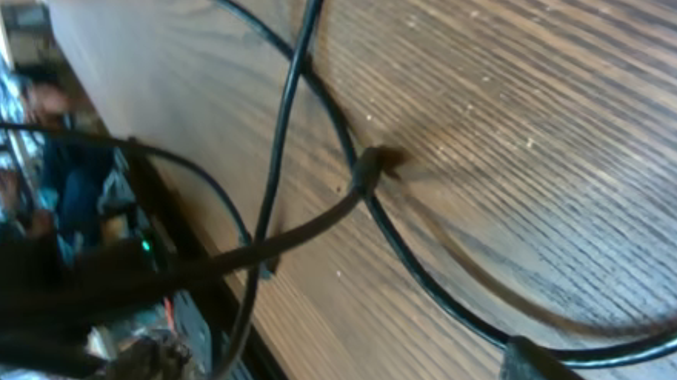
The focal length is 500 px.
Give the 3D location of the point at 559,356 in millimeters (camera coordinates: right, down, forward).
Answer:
(63, 47, 141)

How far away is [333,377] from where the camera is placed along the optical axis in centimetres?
26.9

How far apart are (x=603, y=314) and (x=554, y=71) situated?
0.064 meters

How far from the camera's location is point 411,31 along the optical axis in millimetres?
159

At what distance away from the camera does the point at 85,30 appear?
58.4 cm

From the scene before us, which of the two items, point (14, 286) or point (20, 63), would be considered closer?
point (14, 286)

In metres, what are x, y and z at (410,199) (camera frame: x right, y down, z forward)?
(0.026, 0.003, 0.181)

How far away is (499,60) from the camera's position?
0.135 m

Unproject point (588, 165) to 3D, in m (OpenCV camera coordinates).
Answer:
(0.062, -0.006, 0.122)

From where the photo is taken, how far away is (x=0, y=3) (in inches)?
28.12

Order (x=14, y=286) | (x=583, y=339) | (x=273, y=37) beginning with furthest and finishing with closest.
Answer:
1. (x=14, y=286)
2. (x=273, y=37)
3. (x=583, y=339)

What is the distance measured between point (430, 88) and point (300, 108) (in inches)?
3.28

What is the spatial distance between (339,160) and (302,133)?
0.097ft

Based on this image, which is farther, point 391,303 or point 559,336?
point 391,303

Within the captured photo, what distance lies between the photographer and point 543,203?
0.442 ft

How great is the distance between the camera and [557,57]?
0.121 meters

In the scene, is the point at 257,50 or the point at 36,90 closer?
the point at 257,50

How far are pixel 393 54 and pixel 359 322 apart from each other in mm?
125

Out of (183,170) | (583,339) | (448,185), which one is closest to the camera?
(583,339)

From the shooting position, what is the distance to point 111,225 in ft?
1.322

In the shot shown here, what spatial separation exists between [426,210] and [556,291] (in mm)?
51

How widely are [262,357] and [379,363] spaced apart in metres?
0.138

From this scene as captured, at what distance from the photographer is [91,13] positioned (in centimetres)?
53.3
